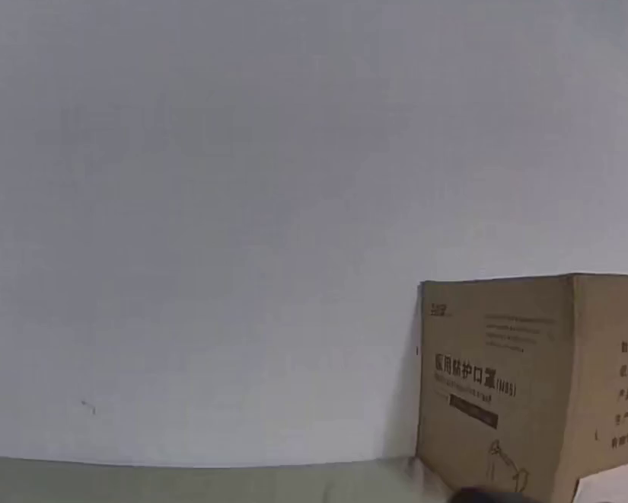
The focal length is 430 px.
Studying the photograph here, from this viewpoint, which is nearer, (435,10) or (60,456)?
(60,456)

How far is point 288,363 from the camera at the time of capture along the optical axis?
3.671 ft

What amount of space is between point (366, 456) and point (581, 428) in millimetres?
671

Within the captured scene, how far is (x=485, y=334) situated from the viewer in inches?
34.87

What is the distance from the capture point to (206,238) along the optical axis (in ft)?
3.646

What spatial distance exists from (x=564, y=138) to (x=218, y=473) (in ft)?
4.990

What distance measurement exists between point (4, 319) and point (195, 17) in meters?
1.056

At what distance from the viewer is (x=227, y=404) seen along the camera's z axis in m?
1.073

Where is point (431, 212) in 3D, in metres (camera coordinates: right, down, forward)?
(0.341, -0.115, 1.237)

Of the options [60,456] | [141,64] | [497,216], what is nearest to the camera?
[60,456]

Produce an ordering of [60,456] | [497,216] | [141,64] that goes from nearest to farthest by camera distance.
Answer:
[60,456] < [141,64] < [497,216]

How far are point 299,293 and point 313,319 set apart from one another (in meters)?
0.078

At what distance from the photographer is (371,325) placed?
3.859 ft

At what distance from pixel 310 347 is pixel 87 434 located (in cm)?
65.8

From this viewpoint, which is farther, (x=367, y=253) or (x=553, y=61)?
(x=553, y=61)

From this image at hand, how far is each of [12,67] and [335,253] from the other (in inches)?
44.96

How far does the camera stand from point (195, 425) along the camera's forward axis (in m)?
1.048

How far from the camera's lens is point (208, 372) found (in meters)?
1.073

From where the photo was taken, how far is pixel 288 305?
1136 mm

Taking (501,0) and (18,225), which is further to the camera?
(501,0)

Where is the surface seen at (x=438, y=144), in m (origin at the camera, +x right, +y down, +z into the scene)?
(0.381, -0.320, 1.262)

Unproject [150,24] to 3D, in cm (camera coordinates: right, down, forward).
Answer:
(-45.8, -70.4, 114.2)

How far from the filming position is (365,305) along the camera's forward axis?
3.866 feet
